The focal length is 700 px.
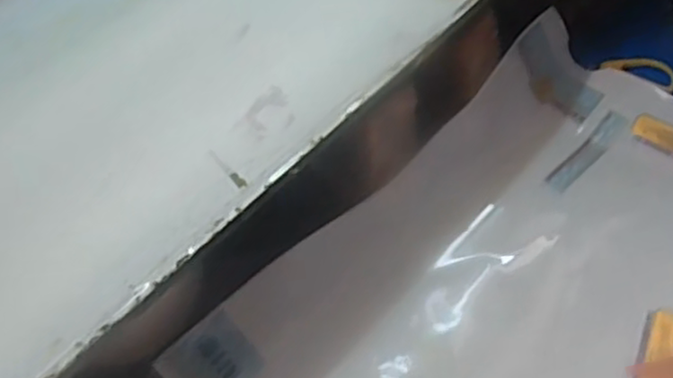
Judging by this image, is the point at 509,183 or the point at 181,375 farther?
the point at 509,183

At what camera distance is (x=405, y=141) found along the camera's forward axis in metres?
0.485

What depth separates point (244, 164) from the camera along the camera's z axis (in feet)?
1.391

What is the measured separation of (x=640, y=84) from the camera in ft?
1.732

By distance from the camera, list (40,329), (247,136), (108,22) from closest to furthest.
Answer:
(40,329) → (247,136) → (108,22)

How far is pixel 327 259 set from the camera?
19.87 inches

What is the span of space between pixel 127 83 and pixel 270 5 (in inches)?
4.42

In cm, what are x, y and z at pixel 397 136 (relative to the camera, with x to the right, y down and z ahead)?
(4.2, -3.6, 47.5)

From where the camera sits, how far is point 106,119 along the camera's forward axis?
478 millimetres

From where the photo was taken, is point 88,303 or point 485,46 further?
point 485,46

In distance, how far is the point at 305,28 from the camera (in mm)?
495

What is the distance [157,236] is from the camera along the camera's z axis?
0.408m

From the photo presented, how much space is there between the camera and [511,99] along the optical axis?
0.541m

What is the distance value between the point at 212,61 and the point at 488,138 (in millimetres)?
211

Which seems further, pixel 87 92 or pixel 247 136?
pixel 87 92

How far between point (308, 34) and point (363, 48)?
4.7 centimetres

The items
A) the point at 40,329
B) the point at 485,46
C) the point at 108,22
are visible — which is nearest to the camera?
the point at 40,329

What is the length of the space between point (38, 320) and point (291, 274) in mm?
158

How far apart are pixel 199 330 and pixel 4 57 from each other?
9.91 inches

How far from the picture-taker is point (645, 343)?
1.409 feet

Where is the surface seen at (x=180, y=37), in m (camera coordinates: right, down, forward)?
(-0.109, -0.109, 0.519)

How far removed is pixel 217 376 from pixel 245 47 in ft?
0.715

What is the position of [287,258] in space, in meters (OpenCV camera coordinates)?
(-0.031, 0.047, 0.500)
